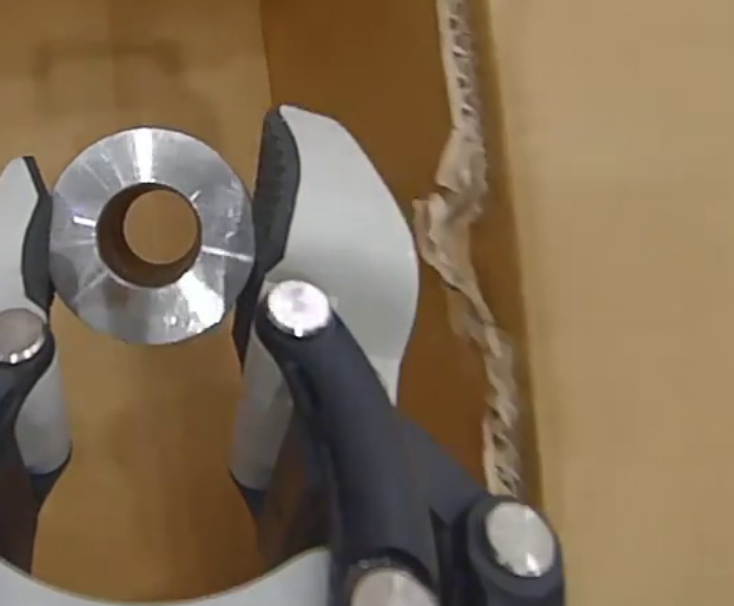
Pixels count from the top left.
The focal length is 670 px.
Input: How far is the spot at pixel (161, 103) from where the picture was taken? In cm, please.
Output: 29.1 cm
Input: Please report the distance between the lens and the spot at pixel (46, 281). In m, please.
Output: 0.101 m
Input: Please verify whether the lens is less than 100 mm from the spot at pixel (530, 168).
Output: nope
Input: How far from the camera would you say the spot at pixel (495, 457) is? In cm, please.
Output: 20.8 cm
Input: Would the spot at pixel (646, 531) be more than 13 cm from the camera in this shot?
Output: yep
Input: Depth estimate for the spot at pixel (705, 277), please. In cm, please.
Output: 19.2 cm
